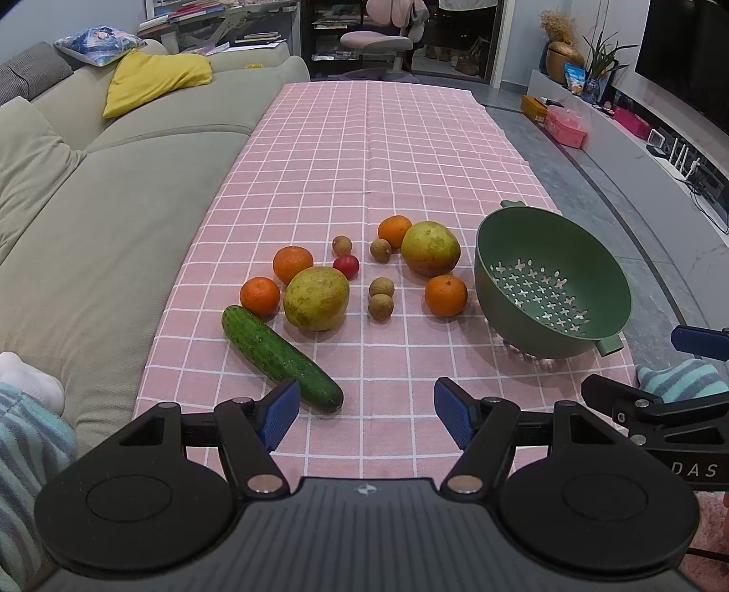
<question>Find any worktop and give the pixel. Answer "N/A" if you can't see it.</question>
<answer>(410,150)</answer>
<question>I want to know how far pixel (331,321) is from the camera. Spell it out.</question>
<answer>Three hundred twenty-four millimetres.</answer>
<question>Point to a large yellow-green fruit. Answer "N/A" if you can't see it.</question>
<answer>(431,248)</answer>
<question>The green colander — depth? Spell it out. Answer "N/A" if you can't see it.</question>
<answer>Four hundred two millimetres.</answer>
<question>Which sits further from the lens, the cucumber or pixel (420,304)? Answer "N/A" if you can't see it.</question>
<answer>Pixel (420,304).</answer>
